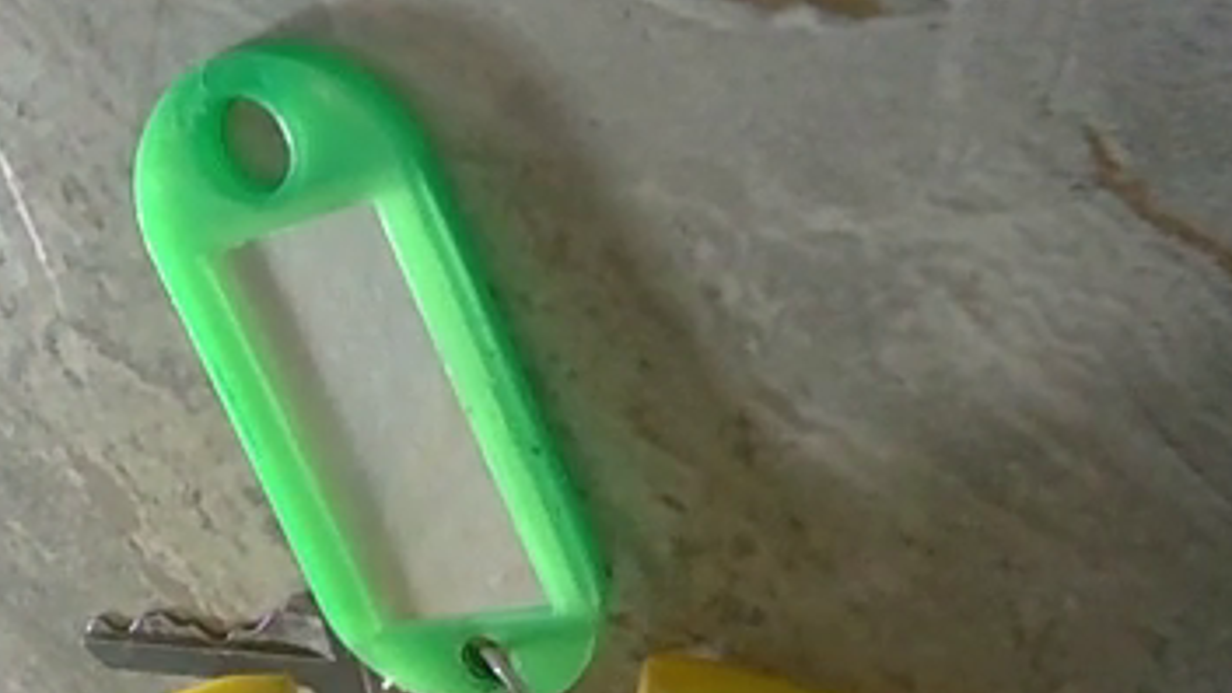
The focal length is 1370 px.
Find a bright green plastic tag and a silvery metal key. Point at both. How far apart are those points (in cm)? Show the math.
Bright green plastic tag: pixel (323, 281), depth ≈ 9.0 cm
Silvery metal key: pixel (292, 642), depth ≈ 10.5 cm
Difference across the image ≈ 2.9 cm
Depth difference = 10.5 - 9.0 = 1.5 cm
Straight-line distance = √(difference across the image² + depth difference²) = √(2.9² + 1.5²) = 3.3 cm
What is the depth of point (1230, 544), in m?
0.074
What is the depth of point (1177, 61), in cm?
6.6
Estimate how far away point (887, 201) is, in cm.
7.4
